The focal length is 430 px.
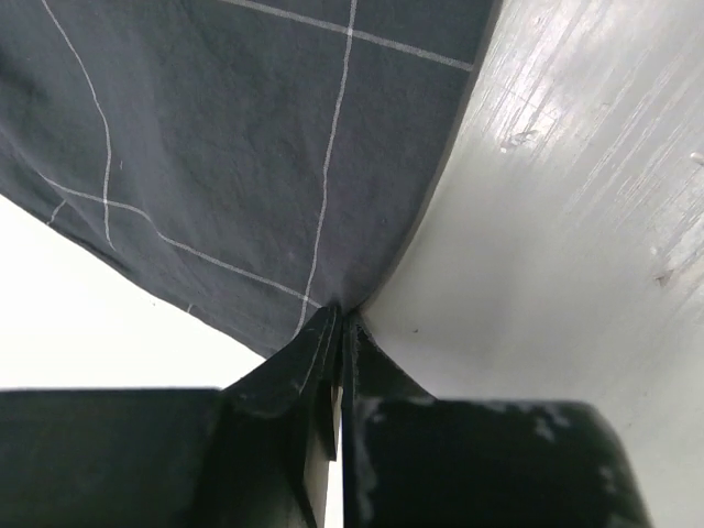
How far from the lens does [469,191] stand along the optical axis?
0.116 meters

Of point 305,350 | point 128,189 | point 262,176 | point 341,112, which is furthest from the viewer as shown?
point 128,189

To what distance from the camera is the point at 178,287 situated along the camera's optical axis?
18.9 cm

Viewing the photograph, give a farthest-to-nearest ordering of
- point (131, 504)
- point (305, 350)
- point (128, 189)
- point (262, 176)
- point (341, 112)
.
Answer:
point (128, 189), point (262, 176), point (341, 112), point (305, 350), point (131, 504)

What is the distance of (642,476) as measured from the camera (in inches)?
4.76

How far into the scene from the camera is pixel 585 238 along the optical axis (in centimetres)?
10.6

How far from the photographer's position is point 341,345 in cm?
10.7

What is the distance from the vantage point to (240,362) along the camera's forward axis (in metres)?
0.187

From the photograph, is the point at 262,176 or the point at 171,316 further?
the point at 171,316

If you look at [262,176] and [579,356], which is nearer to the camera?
[579,356]

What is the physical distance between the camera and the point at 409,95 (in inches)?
4.39

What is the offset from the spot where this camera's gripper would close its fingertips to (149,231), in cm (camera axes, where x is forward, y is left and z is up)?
(3.3, 8.4, 3.2)

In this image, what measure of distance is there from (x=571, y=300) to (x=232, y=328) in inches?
5.13

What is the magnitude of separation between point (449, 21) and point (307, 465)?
3.89 inches

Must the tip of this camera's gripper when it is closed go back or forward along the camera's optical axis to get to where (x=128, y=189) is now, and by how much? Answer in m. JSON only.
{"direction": "forward", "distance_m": 0.030}

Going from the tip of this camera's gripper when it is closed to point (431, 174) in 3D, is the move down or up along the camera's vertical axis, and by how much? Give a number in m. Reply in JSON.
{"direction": "up", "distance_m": 0.042}

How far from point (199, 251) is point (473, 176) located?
109 mm

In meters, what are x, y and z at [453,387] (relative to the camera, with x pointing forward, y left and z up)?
(0.140, -0.032, -0.039)

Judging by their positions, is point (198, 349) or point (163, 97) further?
point (198, 349)

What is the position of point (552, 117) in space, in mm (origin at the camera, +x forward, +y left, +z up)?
(100, -46, 36)

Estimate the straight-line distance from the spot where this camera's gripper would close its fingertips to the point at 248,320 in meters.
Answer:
0.048

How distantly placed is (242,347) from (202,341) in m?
0.023

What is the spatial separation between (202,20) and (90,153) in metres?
0.090

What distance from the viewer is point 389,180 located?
4.85 inches

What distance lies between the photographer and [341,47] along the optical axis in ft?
0.372

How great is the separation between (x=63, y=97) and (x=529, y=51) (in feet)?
0.597

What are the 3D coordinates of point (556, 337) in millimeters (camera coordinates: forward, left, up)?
(119, -55, -19)
